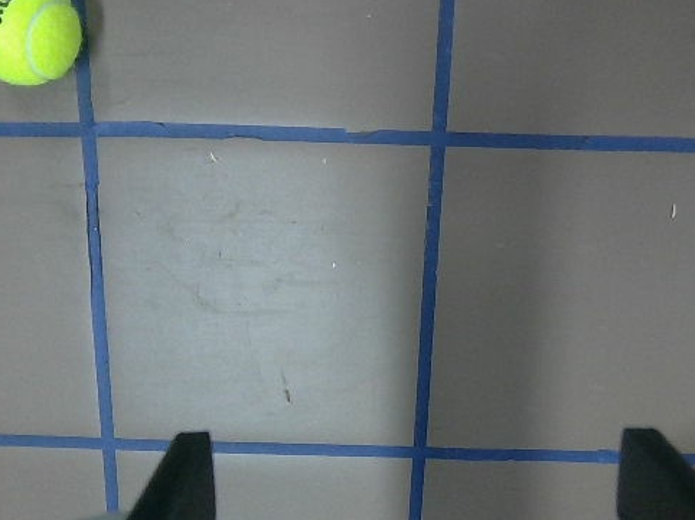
the point at (173, 298) depth value: 0.49 meters.
the point at (649, 41) vs the point at (544, 513) nearer: The point at (649, 41).
the point at (511, 512) depth from viewpoint: 0.53 meters.
Euclidean distance the point at (160, 352) to the point at (173, 298): 0.04 meters.
